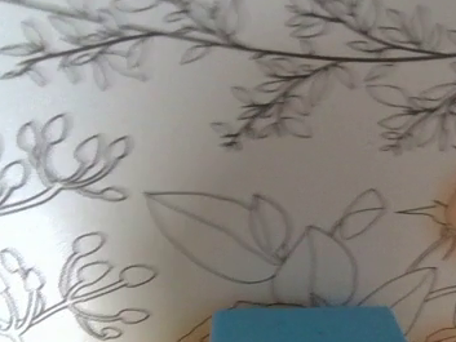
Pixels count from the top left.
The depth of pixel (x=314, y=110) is 3.1 inches.
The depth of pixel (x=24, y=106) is 3.2 inches.
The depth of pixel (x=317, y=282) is 3.5 inches.
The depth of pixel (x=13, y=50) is 3.1 inches.
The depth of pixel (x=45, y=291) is 3.6 inches.
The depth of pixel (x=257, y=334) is 3.2 inches.
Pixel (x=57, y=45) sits 3.1 inches from the camera.
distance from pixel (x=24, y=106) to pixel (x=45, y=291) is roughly 1.3 inches
